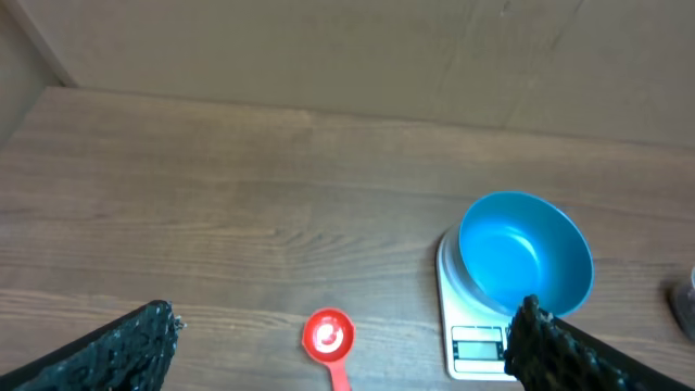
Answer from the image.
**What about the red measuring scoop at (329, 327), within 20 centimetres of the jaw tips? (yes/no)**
no

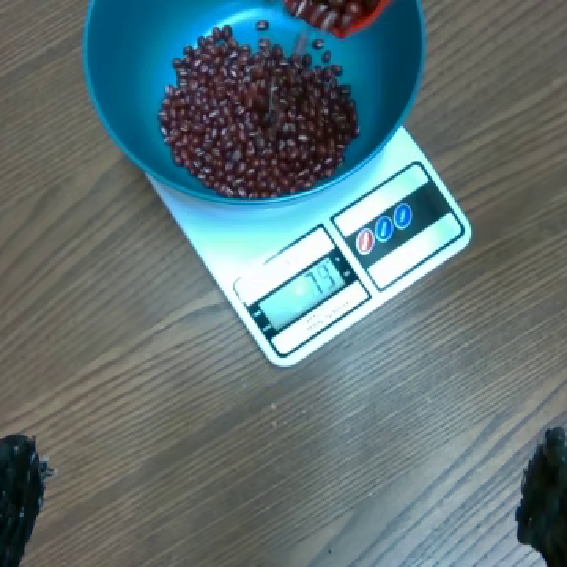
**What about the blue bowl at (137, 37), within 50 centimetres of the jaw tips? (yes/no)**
yes

